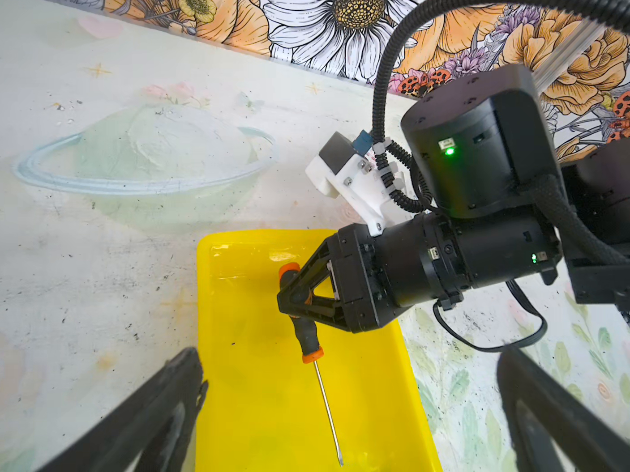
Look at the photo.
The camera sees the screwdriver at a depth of 24.6 cm.
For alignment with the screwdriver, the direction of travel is left.
